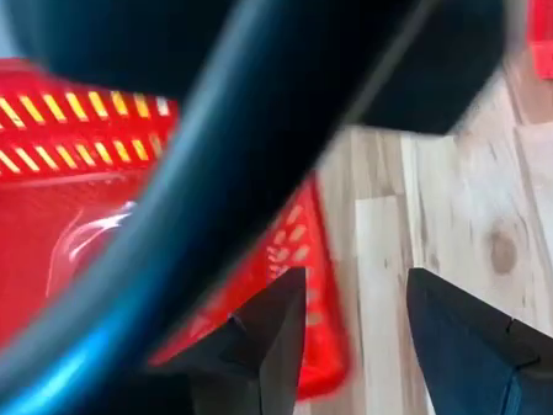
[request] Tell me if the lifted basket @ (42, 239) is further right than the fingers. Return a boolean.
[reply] false
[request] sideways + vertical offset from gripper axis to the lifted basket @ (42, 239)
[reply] It's 25.1 centimeters to the left and 7.5 centimeters down in the gripper's frame.
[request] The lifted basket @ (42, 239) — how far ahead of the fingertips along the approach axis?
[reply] Close to 20.9 centimeters.
